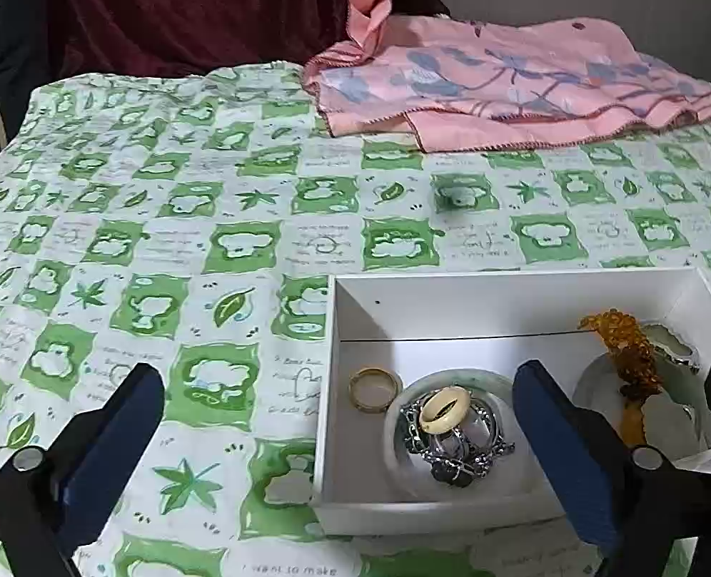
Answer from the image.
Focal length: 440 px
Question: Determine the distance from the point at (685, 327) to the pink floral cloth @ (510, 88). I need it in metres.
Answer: The distance is about 0.292 metres.

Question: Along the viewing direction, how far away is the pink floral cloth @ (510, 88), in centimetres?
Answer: Depth: 37.6 centimetres.

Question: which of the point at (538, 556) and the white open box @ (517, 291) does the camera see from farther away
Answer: The white open box @ (517, 291) sits farther back.

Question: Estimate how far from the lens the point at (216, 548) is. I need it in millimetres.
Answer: Somewhere near 142 millimetres.

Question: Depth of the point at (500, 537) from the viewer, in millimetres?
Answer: It's 144 millimetres away.

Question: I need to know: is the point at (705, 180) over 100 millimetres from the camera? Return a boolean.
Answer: True

